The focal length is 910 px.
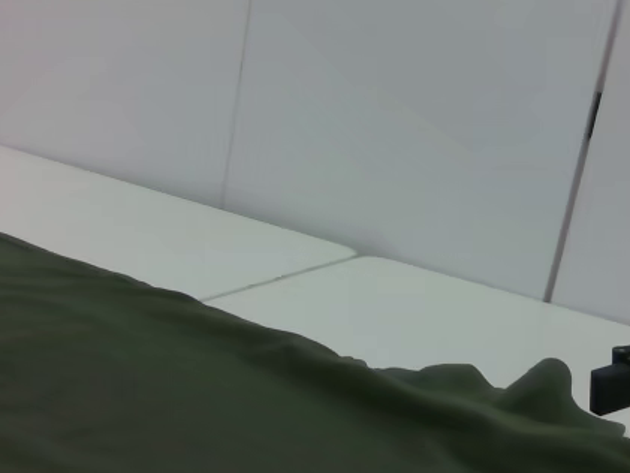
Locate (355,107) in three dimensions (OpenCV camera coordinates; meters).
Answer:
(0.038, -0.123, 0.869)

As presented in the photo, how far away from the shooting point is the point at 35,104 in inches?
41.49

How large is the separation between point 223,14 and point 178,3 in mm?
56

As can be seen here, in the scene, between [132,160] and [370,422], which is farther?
[132,160]

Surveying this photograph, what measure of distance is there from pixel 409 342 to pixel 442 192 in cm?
23.0

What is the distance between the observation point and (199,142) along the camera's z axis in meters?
0.96

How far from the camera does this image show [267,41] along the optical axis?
2.962ft

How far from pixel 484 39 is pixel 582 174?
14.4 cm

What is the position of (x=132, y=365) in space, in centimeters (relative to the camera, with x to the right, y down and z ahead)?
(-10.5, 7.4, 51.7)

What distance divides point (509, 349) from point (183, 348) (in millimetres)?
249

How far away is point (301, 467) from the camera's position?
1.408 feet

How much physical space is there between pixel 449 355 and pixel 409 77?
1.001ft

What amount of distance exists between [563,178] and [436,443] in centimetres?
38.4

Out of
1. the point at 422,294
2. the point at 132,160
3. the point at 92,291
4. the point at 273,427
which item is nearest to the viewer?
the point at 273,427

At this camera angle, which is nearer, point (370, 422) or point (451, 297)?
point (370, 422)

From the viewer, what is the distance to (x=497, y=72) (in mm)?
803

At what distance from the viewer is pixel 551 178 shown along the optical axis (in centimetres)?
79.5

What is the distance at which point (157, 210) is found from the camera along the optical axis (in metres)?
0.90

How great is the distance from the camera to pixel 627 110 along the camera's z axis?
76.0 centimetres

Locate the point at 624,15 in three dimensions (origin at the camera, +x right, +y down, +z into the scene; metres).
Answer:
(0.246, -0.176, 0.750)

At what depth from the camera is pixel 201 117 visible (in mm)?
952

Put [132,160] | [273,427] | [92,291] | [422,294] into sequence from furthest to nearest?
1. [132,160]
2. [422,294]
3. [92,291]
4. [273,427]

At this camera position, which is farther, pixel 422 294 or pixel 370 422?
pixel 422 294
